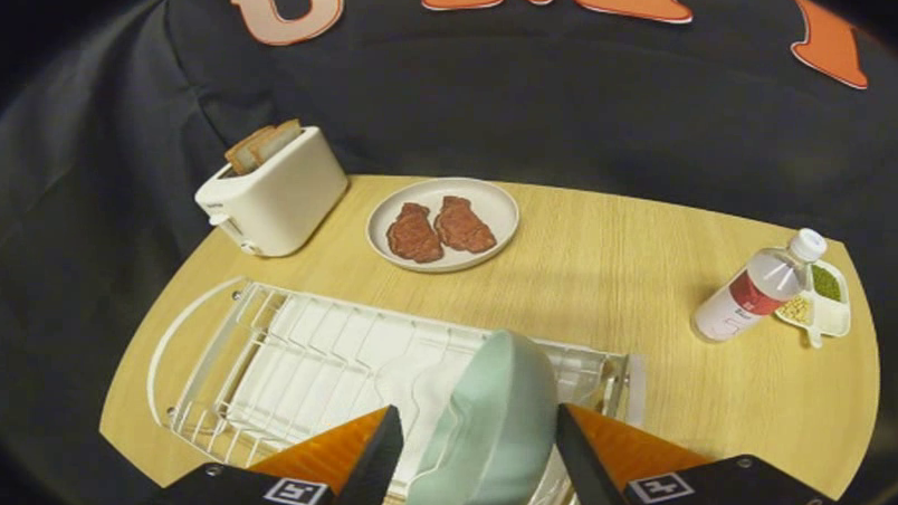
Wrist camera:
**Question:** Someone behind the camera is looking at the plastic bottle at column 771, row 280. Which way should they turn their head to see the white toaster, left or right?
**Answer:** left

**Question:** In a left-right flipped copy of this picture, which side would the plastic bottle at column 771, row 280 be on relative to the white toaster, right or left?
**Answer:** left

**Question:** If the white toaster and the plastic bottle at column 771, row 280 were slid sideways until both sat on one line of sight from the camera, which would block the view of the other, the plastic bottle at column 771, row 280 or the white toaster?
**Answer:** the plastic bottle

**Question:** With one ping from a sonar on the camera, would it pick up the echo off the white toaster after the one off the plastic bottle at column 771, row 280?
**Answer:** yes

